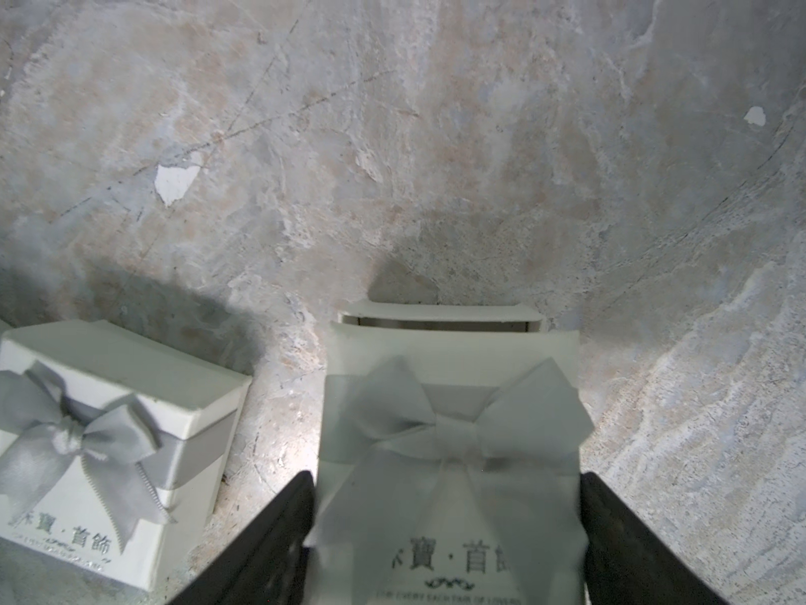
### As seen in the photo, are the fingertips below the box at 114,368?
yes

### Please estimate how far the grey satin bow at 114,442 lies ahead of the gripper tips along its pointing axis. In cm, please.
roughly 2.2 cm

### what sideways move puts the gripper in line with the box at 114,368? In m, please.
0.118 m to the left

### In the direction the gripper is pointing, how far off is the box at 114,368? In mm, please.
roughly 35 mm

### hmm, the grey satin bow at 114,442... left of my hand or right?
left

